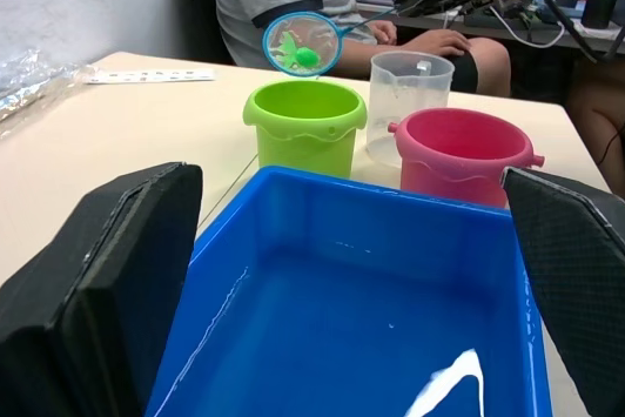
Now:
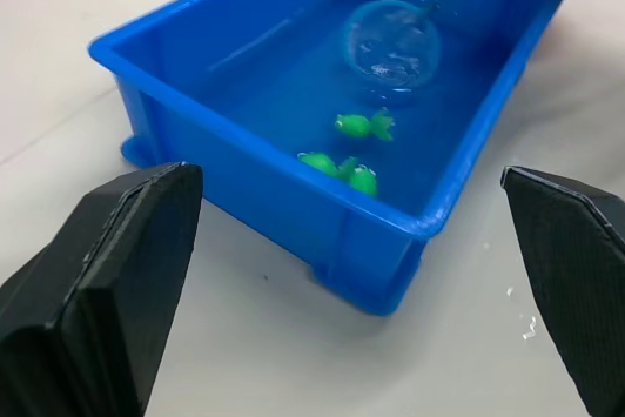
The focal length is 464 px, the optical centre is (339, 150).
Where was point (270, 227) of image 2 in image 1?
out of view
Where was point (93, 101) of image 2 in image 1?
out of view
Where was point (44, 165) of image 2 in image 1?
out of view
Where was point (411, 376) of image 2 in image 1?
out of view
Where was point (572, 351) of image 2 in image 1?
on the gripper
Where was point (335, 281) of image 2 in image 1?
out of view
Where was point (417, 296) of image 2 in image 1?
out of view
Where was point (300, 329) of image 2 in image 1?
out of view
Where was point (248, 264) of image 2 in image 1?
out of view
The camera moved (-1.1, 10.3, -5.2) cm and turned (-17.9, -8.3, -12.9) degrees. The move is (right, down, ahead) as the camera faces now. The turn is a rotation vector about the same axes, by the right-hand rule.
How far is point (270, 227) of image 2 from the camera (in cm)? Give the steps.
Same point in image 1: out of view, so can't triangulate
Depth by eye ~ 23.3 cm
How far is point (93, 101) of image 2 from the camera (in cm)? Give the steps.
Same point in image 1: out of view, so can't triangulate
Depth by eye ~ 30.3 cm
